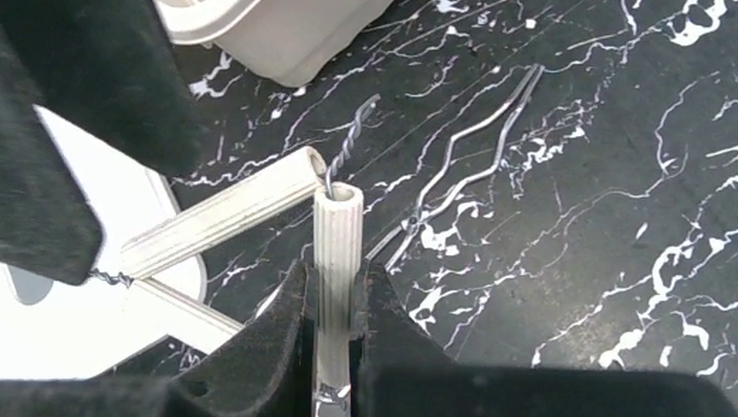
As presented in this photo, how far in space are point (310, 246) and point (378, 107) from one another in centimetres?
9.9

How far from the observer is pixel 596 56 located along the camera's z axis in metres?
0.37

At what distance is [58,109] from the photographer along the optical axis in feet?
0.45

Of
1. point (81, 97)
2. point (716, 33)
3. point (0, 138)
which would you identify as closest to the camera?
point (0, 138)

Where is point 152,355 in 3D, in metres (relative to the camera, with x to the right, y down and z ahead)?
(-0.138, 0.094, 0.394)

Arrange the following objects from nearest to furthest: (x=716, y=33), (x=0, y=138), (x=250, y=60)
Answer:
(x=0, y=138) → (x=250, y=60) → (x=716, y=33)

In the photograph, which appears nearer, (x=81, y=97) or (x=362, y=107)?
(x=81, y=97)

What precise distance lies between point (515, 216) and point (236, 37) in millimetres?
187

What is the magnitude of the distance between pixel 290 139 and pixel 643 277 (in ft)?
0.76

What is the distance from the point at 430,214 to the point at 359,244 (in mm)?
240

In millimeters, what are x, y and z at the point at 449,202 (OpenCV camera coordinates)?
(48, -4, 371)

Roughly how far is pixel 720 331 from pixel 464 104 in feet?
0.63

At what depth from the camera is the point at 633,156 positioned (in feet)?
1.16

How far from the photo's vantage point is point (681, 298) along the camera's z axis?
0.34 m

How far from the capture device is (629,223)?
348 mm

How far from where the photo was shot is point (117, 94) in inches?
5.33

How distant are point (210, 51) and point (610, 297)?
1.008 ft

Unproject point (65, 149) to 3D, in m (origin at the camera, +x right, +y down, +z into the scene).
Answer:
(-0.214, -0.042, 0.434)

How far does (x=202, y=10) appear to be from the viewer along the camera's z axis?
266 millimetres

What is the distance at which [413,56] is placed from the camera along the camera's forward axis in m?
0.40

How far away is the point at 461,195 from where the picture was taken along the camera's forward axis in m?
0.37

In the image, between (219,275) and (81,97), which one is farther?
(219,275)

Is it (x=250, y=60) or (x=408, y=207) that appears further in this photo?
(x=408, y=207)
